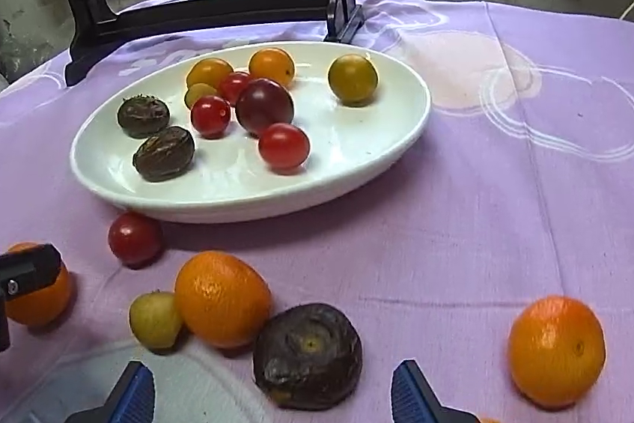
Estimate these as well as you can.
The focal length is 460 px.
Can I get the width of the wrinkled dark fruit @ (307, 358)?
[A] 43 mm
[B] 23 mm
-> [A] 43 mm
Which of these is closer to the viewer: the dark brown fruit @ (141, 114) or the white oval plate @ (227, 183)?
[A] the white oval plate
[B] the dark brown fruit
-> [A] the white oval plate
